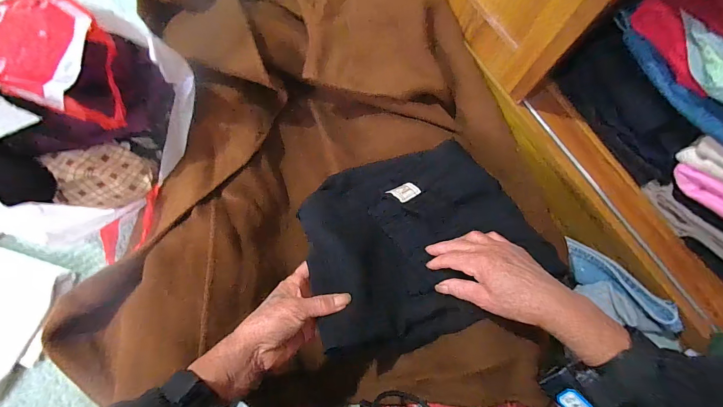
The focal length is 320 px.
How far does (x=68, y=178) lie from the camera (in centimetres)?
41.9

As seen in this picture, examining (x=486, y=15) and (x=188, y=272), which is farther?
(x=486, y=15)

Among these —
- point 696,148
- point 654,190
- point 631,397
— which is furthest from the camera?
point 654,190

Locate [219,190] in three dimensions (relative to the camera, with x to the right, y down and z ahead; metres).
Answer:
(-0.198, -0.019, 0.448)

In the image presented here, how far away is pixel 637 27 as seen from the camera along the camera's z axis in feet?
1.288

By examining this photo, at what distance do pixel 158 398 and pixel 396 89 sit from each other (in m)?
0.474

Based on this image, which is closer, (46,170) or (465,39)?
(46,170)

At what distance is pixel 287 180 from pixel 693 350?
0.635m

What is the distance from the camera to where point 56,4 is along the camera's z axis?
12.52 inches

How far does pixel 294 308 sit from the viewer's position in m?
0.319

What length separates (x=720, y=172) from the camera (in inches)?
15.74

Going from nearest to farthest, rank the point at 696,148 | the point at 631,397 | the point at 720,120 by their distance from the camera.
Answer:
the point at 631,397 < the point at 720,120 < the point at 696,148

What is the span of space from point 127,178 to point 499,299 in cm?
49.3

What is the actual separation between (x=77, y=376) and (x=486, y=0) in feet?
2.529

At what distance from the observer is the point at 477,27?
1.701ft

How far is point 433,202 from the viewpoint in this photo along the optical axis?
420mm

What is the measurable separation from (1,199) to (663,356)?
0.659m

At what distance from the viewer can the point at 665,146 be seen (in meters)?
0.437

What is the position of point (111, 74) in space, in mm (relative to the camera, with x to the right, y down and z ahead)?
(-310, -160, 398)

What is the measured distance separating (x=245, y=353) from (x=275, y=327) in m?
0.034

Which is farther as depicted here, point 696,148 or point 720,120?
point 696,148

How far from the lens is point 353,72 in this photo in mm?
501

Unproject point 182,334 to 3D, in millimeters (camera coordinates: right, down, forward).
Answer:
(-196, 143, 350)
